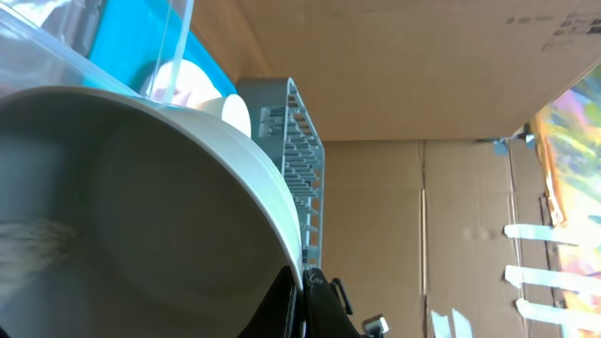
Query: The point at x=338, y=34 is how far from the camera (centimetres)? Leave out the unit.
Result: 66.4
Query: Need the farther of the point at x=332, y=196 and the point at x=194, y=84 from the camera.
Result: point at x=332, y=196
Query: What's the camera's distance to the point at x=526, y=140 (centimetres)? Leave out the unit.
Result: 114.1
Query: Find the depth of the point at x=398, y=129. (in centimetres) Leave out the unit.
Result: 111.6
Query: How far is the point at x=503, y=147 from where the picture was taken (centimetres)? Leave out the unit.
Result: 115.0
Query: How far from the camera would you say the point at x=433, y=318 is (centimetres)? Leave out the unit.
Result: 105.8
